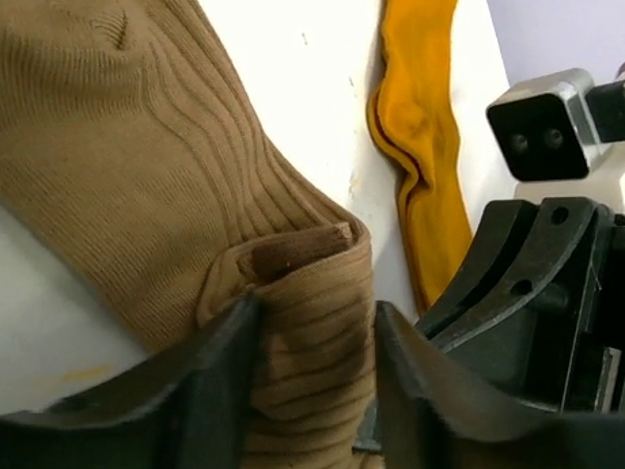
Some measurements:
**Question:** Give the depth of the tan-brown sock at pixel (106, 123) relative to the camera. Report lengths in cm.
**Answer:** 13.1

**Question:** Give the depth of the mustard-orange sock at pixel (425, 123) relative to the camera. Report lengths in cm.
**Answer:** 27.7

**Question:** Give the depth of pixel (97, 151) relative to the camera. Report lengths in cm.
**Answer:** 12.9

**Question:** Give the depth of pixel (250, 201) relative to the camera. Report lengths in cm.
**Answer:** 16.7

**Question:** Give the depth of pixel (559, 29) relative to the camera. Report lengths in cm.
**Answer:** 46.6

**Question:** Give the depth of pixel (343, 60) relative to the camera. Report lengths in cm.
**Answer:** 24.2

